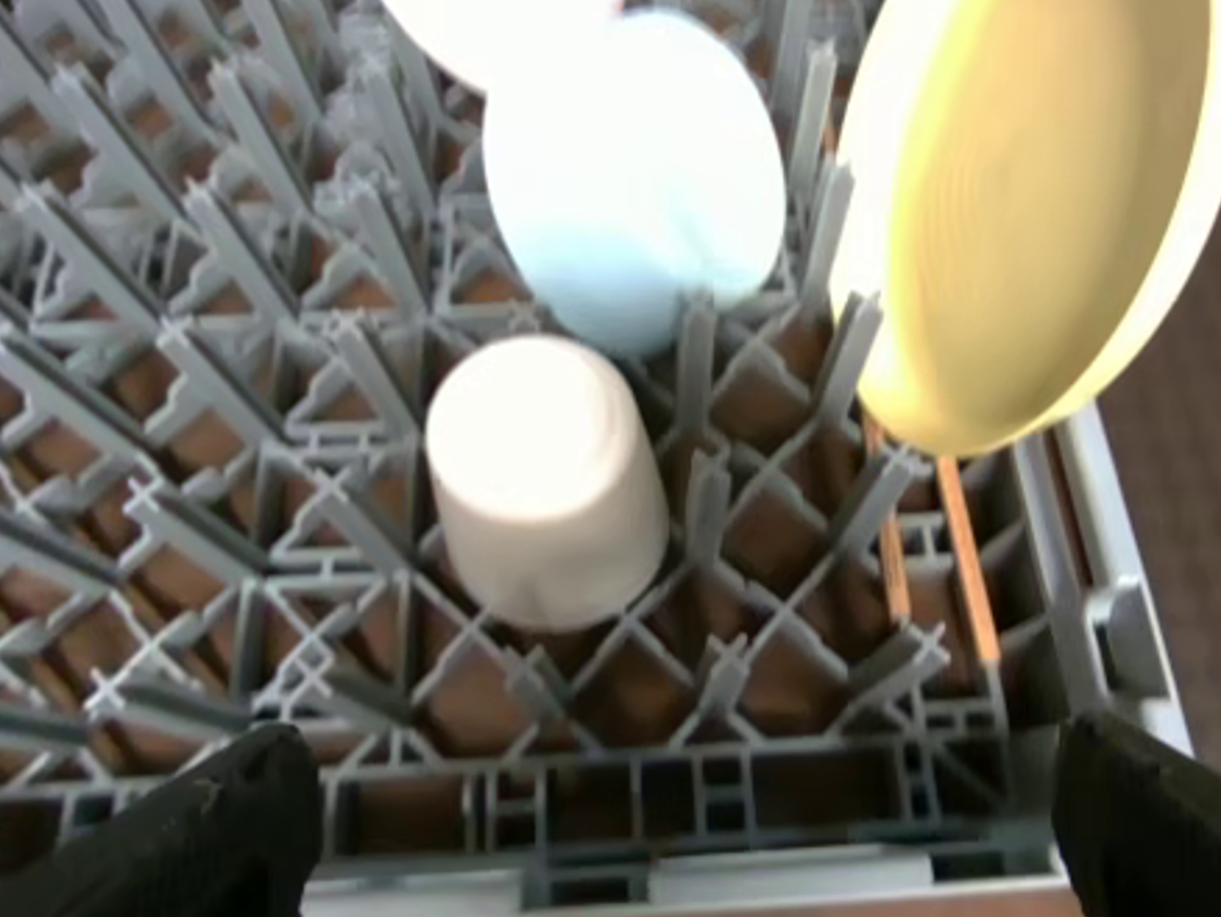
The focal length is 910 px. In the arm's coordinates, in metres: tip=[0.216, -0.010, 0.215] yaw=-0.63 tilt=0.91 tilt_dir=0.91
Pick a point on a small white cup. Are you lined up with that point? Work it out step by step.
Small white cup: at (542, 464)
Where the gripper would land, going straight down: (642, 843)
Gap right in the picture ≈ -0.030 m
Gap up in the picture ≈ 0.088 m
Picture right, in the arm's axes = (cos(yaw), sin(yaw)) = (cos(-0.63), sin(-0.63)) = (0.808, -0.589)
Picture up, in the arm's axes = (-sin(yaw), cos(yaw)) = (0.589, 0.808)
Move = gap right · picture right + gap up · picture up = -0.030 · (0.808, -0.589) + 0.088 · (0.589, 0.808) = (0.028, 0.089) m
New position = tip + move = (0.216, -0.010) + (0.028, 0.089) = (0.244, 0.079) m
Distance to move = √(0.028² + 0.089²) = 0.093 m
Lined up (within 0.02 m)? 0.093 ≥ 0.02, so no
